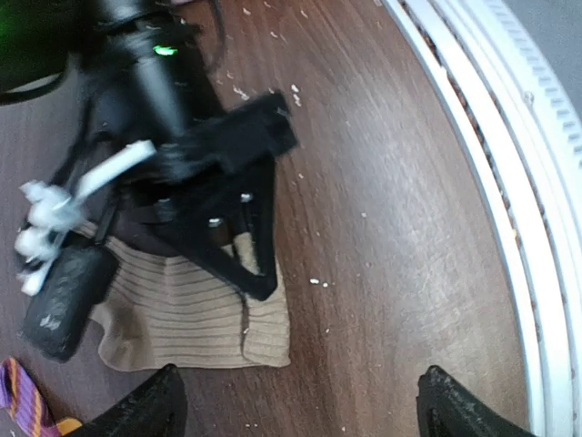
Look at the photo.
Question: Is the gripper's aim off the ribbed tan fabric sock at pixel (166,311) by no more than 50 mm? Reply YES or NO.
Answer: NO.

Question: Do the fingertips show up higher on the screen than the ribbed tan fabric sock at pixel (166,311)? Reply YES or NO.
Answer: NO.

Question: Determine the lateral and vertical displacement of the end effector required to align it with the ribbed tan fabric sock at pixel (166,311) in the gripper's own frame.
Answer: Move 9.5 cm to the left and 4.8 cm down.

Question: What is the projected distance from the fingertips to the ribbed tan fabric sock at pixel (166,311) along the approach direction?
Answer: 9.0 cm in the pointing direction.

